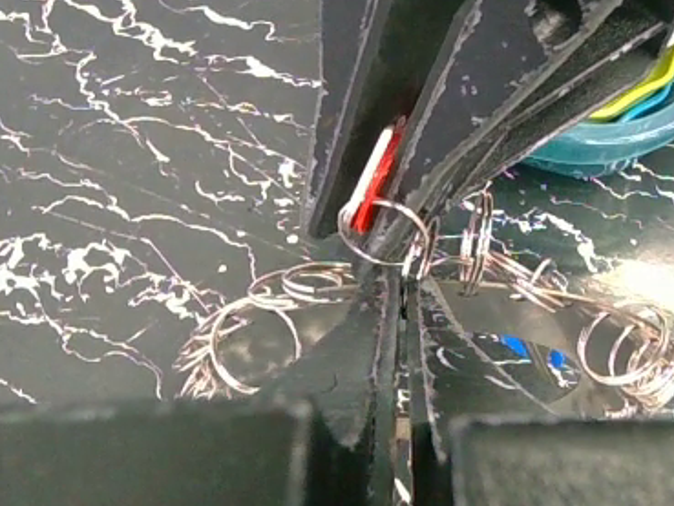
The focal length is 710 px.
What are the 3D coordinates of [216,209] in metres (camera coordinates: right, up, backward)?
(-0.081, 0.031, -0.498)

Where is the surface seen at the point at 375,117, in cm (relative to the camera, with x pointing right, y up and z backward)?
(0.7, 2.5, -13.1)

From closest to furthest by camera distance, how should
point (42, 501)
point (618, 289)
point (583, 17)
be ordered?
point (42, 501) → point (583, 17) → point (618, 289)

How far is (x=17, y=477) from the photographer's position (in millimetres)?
35

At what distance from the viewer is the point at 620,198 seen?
444mm

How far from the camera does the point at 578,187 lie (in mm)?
453

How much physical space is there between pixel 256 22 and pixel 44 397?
0.316 meters

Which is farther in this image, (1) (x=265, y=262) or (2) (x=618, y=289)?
(1) (x=265, y=262)

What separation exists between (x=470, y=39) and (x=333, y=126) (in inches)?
1.50

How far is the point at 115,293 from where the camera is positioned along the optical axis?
0.484 m

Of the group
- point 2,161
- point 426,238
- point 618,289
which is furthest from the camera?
point 2,161

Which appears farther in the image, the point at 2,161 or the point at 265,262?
the point at 2,161

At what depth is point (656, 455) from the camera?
0.032m

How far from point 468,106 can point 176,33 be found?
0.521 m

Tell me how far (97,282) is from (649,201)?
0.364 metres

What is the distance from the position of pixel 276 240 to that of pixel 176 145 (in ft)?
0.384

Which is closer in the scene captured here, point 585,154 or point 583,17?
point 583,17

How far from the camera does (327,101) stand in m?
0.130

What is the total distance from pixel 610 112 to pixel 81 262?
0.361 meters

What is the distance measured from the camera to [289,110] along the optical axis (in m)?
0.526

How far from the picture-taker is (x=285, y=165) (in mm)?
504

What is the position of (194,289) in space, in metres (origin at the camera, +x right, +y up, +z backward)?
(-0.090, -0.022, -0.473)

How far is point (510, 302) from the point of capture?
1.376ft
